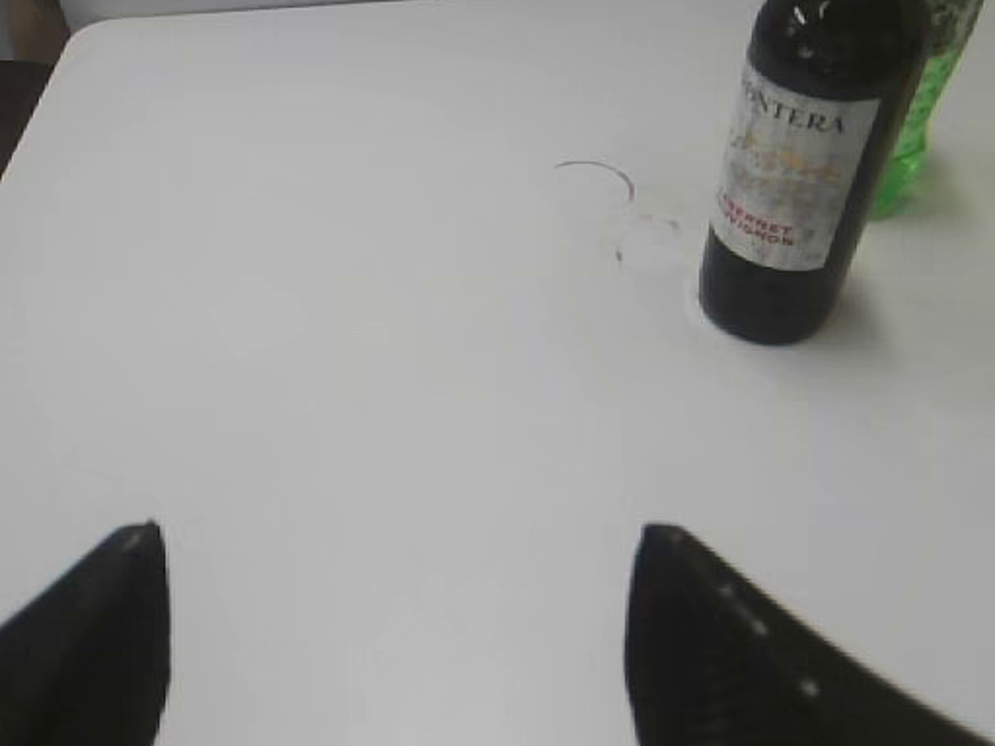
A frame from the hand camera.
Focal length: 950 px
| the bottle at pixel 836,49 above/below tool axis (wrist cam) | 5.1 cm up |
| required lateral move for the bottle at pixel 836,49 | Right |
